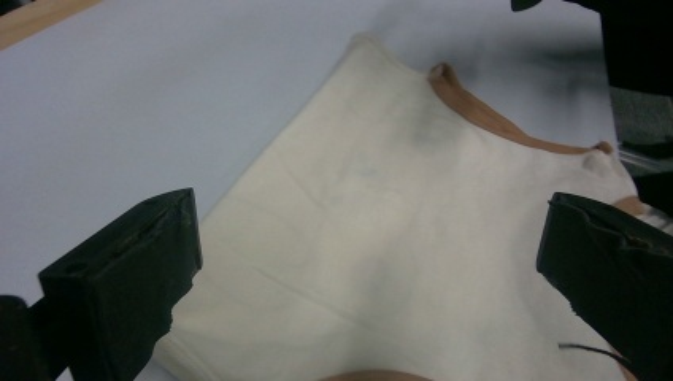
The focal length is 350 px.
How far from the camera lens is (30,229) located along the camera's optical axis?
0.19m

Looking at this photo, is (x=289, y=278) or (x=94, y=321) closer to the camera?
(x=94, y=321)

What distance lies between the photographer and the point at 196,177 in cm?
22.2

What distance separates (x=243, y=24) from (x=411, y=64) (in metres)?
0.17

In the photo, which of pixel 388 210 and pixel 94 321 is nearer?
pixel 94 321

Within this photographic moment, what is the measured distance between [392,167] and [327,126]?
59 mm

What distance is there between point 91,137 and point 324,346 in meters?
0.21

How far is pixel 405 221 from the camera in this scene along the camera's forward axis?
0.21 m

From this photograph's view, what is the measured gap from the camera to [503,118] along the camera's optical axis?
278mm

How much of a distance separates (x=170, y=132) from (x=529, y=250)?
9.74 inches

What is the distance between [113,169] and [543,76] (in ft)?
1.20

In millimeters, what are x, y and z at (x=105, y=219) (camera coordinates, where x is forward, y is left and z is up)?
(199, 134, -17)

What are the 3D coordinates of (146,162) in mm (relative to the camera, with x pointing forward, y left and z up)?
(227, 126, 19)

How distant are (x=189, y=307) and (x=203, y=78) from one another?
0.19m

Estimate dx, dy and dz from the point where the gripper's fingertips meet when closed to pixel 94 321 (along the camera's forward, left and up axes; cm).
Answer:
(-5.8, 4.9, -1.4)

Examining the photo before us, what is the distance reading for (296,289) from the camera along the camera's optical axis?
0.593 feet

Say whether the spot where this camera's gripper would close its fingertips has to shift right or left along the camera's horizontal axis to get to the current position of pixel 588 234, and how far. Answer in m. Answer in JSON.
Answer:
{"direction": "right", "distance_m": 0.043}

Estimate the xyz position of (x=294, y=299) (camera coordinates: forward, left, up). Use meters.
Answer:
(0.177, 0.022, -0.056)

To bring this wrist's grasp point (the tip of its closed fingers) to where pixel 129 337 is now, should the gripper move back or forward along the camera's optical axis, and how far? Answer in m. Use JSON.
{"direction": "back", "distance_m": 0.052}

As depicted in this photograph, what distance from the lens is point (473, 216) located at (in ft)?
0.71

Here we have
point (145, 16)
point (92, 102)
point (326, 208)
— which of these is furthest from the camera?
point (145, 16)

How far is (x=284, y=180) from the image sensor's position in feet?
0.73

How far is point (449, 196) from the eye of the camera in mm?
225

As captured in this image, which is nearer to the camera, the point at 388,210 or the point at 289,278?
the point at 289,278

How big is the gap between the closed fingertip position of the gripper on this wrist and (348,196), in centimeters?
10.6

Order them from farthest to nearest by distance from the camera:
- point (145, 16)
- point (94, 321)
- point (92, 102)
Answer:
point (145, 16), point (92, 102), point (94, 321)

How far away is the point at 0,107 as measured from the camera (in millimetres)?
249
